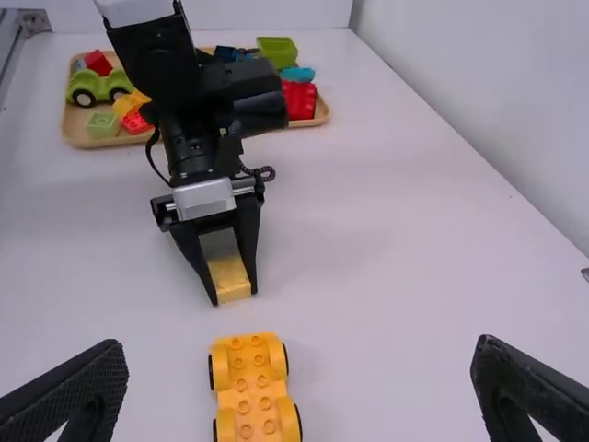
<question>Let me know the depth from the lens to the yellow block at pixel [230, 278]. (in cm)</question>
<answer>Maybe 33.4 centimetres.</answer>
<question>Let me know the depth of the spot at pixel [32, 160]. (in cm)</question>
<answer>Maybe 43.6 centimetres.</answer>
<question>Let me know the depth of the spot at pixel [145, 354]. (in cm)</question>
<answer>Maybe 29.8 centimetres.</answer>
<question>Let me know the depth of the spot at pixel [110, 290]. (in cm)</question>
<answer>Maybe 33.3 centimetres.</answer>
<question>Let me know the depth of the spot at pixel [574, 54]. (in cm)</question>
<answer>Maybe 43.1 centimetres.</answer>
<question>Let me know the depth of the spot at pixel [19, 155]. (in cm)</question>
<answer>Maybe 43.9 centimetres.</answer>
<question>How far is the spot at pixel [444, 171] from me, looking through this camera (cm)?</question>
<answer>About 51.0 centimetres.</answer>
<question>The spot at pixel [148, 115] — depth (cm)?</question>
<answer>About 31.3 centimetres.</answer>
